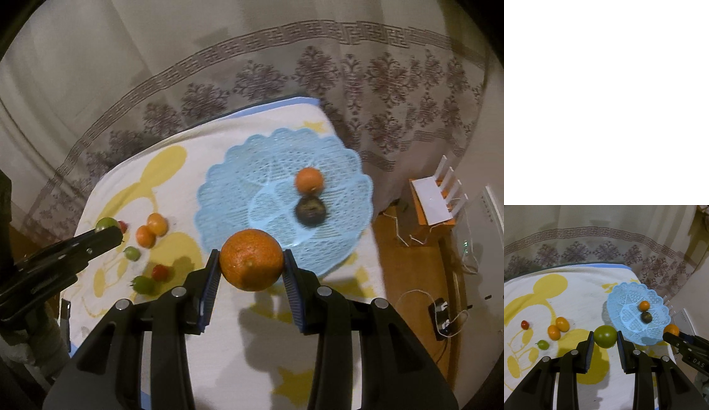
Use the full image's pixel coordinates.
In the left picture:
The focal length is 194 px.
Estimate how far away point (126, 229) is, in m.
0.373
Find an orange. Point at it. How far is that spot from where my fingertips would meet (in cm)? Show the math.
Where the fingertips would meet: pixel (251, 260), depth ≈ 12.9 cm
Orange: pixel (251, 263), depth ≈ 10.3 cm
Forward = object depth - fingertip depth = 10.3 - 12.9 = -2.6 cm
Right of the fingertips ≈ -0.1 cm
Down from the fingertips ≈ -0.6 cm
Total distance = sqrt(forward^2 + right^2 + down^2) = sqrt((-2.6)^2 + (-0.1)^2 + (-0.6)^2) = 2.7 cm
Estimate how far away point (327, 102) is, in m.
0.450
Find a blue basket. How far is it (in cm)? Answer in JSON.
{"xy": [220, 202], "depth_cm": 26.9}
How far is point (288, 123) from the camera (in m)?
0.346
